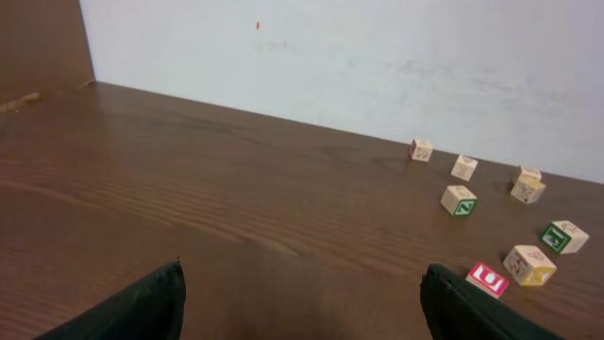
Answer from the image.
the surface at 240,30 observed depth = 0.54 meters
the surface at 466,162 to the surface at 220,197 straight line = 0.39 meters
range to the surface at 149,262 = 0.29 meters
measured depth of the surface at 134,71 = 0.62 meters
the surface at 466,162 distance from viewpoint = 0.50 meters
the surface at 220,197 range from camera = 0.38 meters
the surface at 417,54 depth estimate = 0.51 meters
